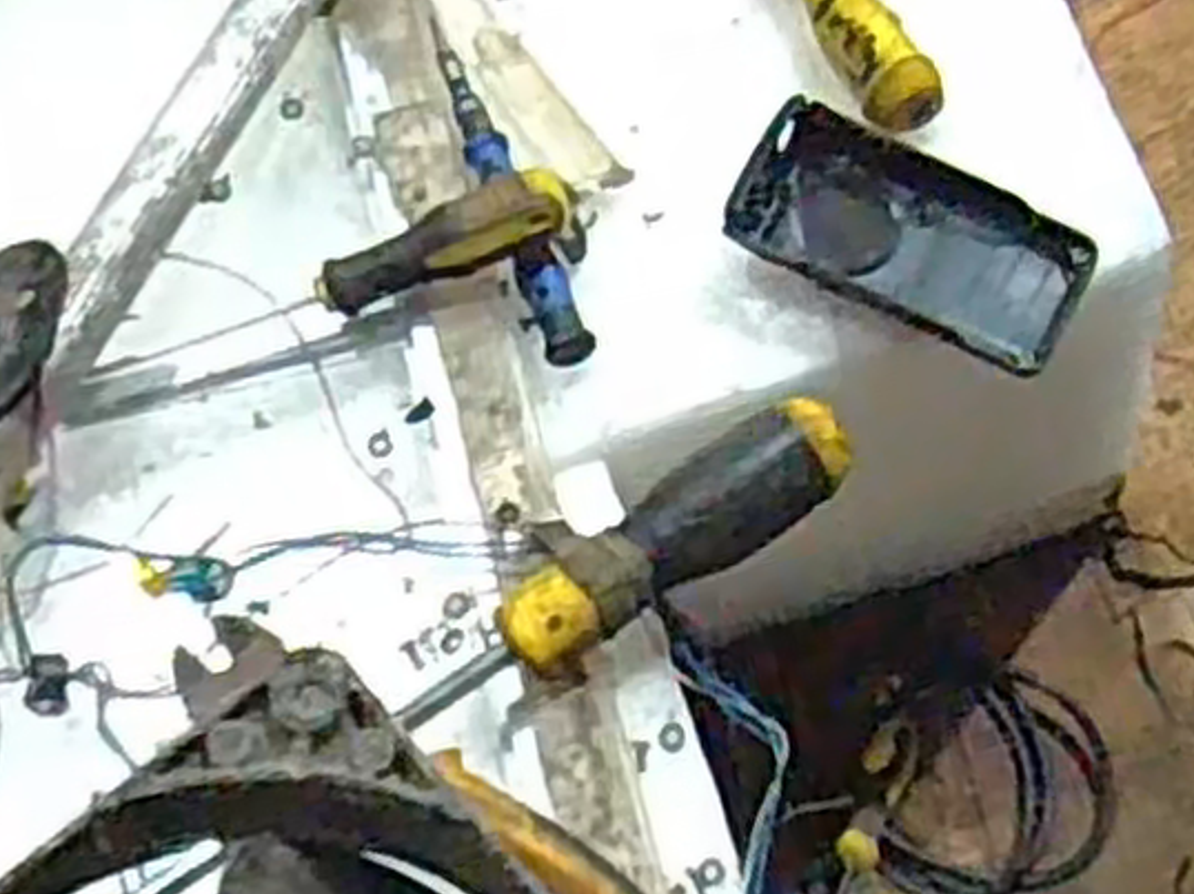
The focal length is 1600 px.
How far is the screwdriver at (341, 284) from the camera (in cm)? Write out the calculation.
Opposite edges: (132, 360), (584, 240)
Real span parallel to the image plane ≈ 15.4 cm
Span in the image = √((584 - 132)² + (360 - 240)²) = 468 px
Depth = focal length × real span / span in the image = 1600 × 15.4 / 468 = 52.6 cm
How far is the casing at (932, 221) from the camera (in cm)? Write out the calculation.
Opposite edges: (749, 156), (1075, 311)
Real span parallel to the image plane ≈ 12.3 cm
Span in the image = √((1075 - 749)² + (311 - 156)²) = 361 px
Depth = focal length × real span / span in the image = 1600 × 12.3 / 361 = 54.5 cm
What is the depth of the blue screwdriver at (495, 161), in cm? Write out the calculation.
Opposite edges: (447, 45), (575, 367)
Real span parallel to the image plane ≈ 12.3 cm
Span in the image = √((575 - 447)² + (367 - 45)²) = 347 px
Depth = focal length × real span / span in the image = 1600 × 12.3 / 347 = 56.7 cm
